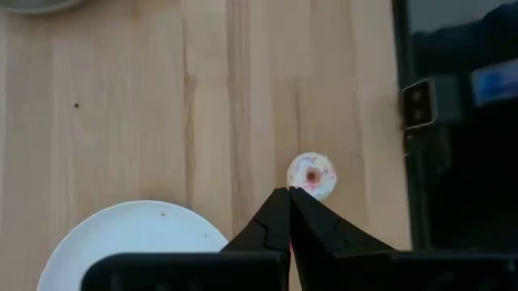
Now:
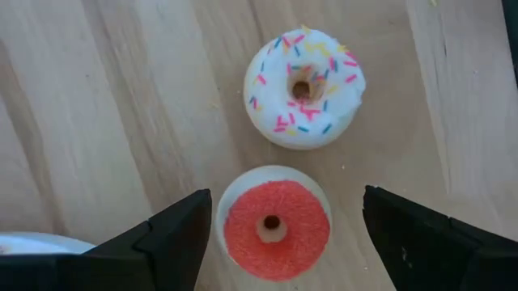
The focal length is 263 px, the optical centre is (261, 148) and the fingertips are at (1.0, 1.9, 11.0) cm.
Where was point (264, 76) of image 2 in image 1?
[298, 168]
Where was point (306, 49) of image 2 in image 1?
[316, 163]
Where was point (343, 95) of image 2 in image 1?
[327, 183]
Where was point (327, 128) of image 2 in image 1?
[319, 194]
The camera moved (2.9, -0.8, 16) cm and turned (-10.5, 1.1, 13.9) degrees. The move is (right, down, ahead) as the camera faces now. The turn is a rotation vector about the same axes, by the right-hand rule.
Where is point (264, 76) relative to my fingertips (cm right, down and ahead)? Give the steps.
Match in image 1: (298, 168)
Lens distortion: small
Without the rotation = (298, 168) rotated by (10.5, -1.1, -13.9) degrees = (291, 111)
Shift in y = 111 - 76 = 35 px
Pixels from centre = 111 - 148 = -37 px
Depth = (focal length × move down - pixels from centre × move ahead) / shift = (263 × (-0.8) - (-37) × 16) / 35 = (-210.4 - (-592)) / 35 = 381.6 / 35 = 10.9 cm
Right of the camera = (x - centre x) × depth / focal length = (264 - 261) × 10.9 / 263 = 0.1 cm
Down from the camera = (y - centre y) × depth / focal length = (76 - 148) × 10.9 / 263 = -3.0 cm
Offset = (right, down, depth) - fingertips = (0.1, -3.0, 10.9) - (1.0, 1.9, 11.0) = (-0.9, -4.9, -0.1) cm
Would the fingertips close on that exact spot? no
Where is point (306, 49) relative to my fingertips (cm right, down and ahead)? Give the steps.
Match in image 1: (316, 163)
Lens distortion: small
Without the rotation = (316, 163) rotated by (10.5, -1.1, -13.9) degrees = (307, 102)
Shift in y = 102 - 49 = 53 px
Pixels from centre = 102 - 148 = -46 px
Depth = (focal length × move down - pixels from centre × move ahead) / shift = (263 × (-0.8) - (-46) × 16) / 53 = (-210.4 - (-736)) / 53 = 525.6 / 53 = 9.9 cm
Right of the camera = (x - centre x) × depth / focal length = (306 - 261) × 9.9 / 263 = 1.7 cm
Down from the camera = (y - centre y) × depth / focal length = (49 - 148) × 9.9 / 263 = -3.7 cm
Offset = (right, down, depth) - fingertips = (1.7, -3.7, 9.9) - (1.0, 1.9, 11.0) = (0.7, -5.6, -1.1) cm
Would the fingertips close on that exact spot? no
